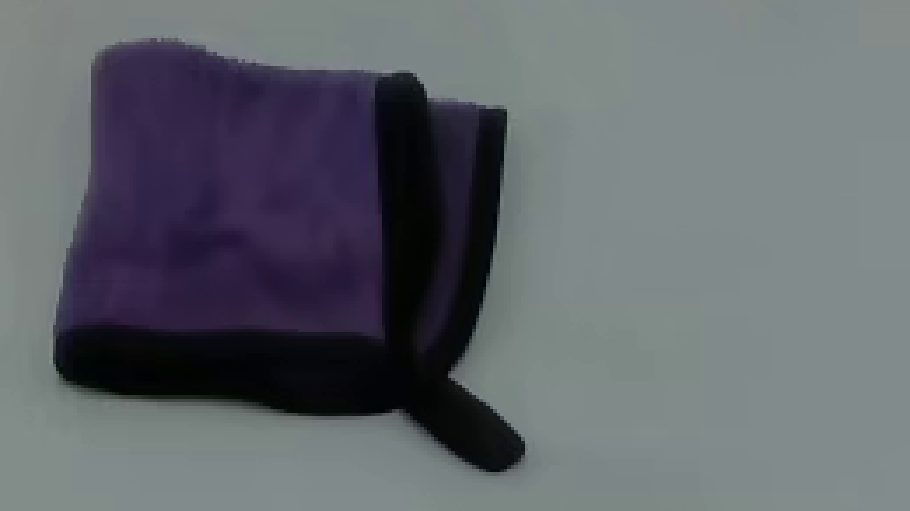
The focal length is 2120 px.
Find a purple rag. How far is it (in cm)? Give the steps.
Pixel: (288, 225)
Edges: (81, 220), (483, 278)
Size in pixels = sqrt((483 - 81)^2 + (278 - 220)^2) = 406 px
Physical size ≈ 11.1 cm
Depth = focal length * physical size / size in pixels = 2120 * 11.1 / 406 = 58.0 cm
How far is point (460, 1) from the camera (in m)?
0.650
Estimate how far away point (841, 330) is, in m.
0.587
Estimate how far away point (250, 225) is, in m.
0.584
